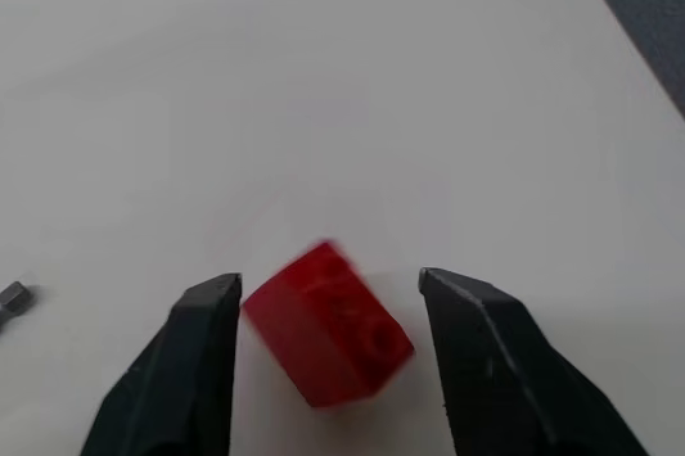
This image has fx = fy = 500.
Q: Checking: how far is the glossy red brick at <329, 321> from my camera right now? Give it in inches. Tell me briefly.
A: In camera coordinates, the glossy red brick at <329, 321> has a depth of 3.8 inches.
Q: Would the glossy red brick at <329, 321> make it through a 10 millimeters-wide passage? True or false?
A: false
